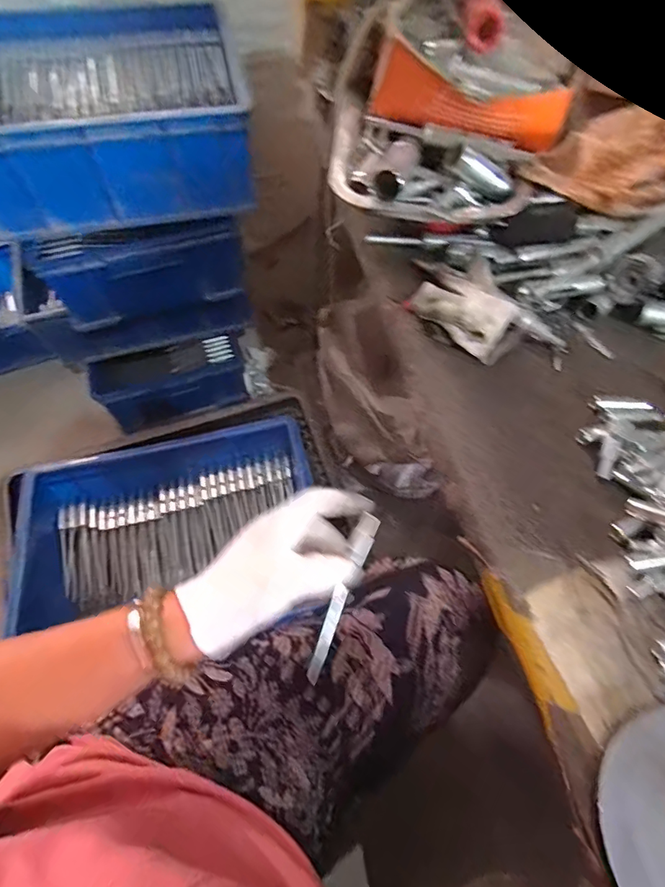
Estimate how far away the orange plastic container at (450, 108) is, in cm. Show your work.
Endpoints: (375, 72), (562, 128)
True size ≈ 17.5 cm
Size in pixels = √((562 − 375)² + (128 − 72)²) = 195 px
Focal length ≈ 460 px
Distance from the camera = focal length × true size ÷ size in pixels = 460 × 17.5 ÷ 195 = 41.3 cm
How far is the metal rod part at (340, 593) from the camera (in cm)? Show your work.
Endpoints: (371, 514), (306, 676)
True size ≈ 13.5 cm
Size in pixels = √((371 − 306)² + (676 − 514)²) = 175 px
Distance from the camera = focal length × true size ÷ size in pixels = 460 × 13.5 ÷ 175 = 35.5 cm
